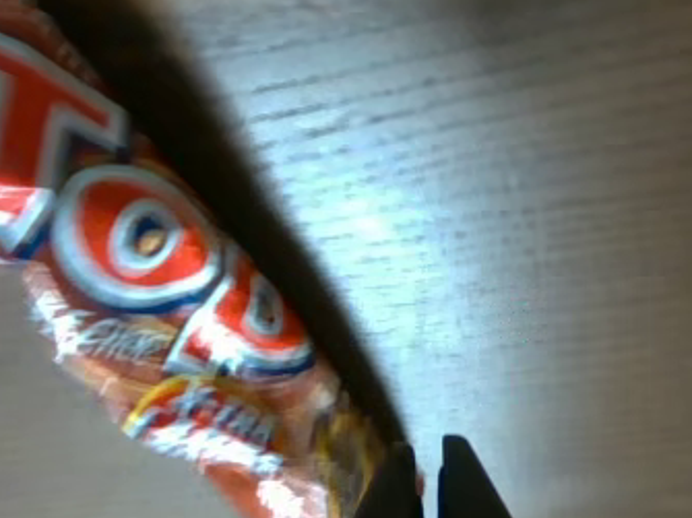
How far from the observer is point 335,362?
0.172m

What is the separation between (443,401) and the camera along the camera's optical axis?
0.590ft

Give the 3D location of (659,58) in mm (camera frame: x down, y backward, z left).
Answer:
(-38, -120, -59)

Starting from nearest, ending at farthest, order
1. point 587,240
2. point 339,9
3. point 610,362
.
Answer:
point 339,9, point 587,240, point 610,362

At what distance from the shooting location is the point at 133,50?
126 millimetres

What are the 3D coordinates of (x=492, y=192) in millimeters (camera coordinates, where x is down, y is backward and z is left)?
(-14, -140, -31)

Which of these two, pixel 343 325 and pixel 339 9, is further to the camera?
pixel 343 325

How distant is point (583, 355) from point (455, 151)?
6.9 centimetres

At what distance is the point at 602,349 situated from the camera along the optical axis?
6.54 inches

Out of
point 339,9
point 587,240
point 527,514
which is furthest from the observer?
point 527,514

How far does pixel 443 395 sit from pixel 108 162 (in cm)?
10.3

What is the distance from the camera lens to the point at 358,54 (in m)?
0.124

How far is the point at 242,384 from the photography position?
0.481ft

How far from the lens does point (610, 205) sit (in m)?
0.140

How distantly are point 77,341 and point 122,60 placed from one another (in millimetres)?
53

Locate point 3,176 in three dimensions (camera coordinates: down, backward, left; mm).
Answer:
(-13, -108, 53)

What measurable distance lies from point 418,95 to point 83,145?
0.198ft

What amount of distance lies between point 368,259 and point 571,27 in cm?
6.5

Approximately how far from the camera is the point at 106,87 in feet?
0.426

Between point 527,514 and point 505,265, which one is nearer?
point 505,265

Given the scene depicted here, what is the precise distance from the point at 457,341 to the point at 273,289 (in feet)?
0.160

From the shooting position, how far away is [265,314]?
0.474ft

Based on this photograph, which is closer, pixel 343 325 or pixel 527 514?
pixel 343 325
